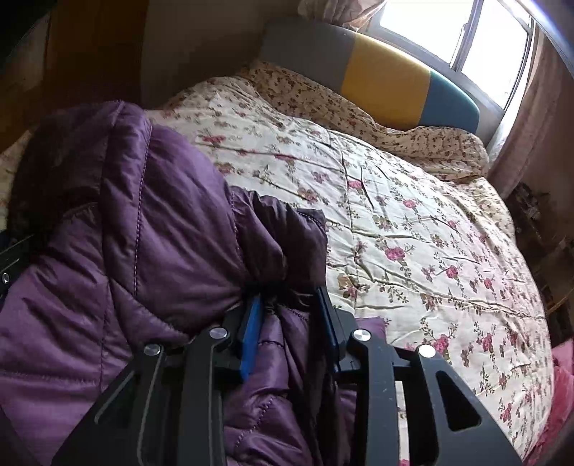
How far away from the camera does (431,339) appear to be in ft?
0.516

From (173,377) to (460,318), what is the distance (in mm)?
261

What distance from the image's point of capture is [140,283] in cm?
7.3

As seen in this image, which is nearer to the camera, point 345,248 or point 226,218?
point 226,218

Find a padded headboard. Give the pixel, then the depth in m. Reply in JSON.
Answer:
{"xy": [387, 82], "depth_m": 0.677}

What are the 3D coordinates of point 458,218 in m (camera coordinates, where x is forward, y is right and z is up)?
(0.302, 0.298, 0.041)

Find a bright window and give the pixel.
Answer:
(492, 43)

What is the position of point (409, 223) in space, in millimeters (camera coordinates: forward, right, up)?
(251, 154, 23)

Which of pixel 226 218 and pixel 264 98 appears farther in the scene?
pixel 264 98

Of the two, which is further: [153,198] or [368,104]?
[368,104]

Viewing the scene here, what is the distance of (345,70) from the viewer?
673 millimetres

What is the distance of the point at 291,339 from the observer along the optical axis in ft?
0.306

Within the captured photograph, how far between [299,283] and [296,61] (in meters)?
0.930

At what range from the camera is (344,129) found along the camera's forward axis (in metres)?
0.776

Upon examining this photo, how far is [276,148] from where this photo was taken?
0.268m

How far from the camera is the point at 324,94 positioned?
2.327ft

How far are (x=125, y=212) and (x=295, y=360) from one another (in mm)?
96

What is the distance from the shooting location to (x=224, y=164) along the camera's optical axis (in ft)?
0.720

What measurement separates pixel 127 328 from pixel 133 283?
1.8 cm
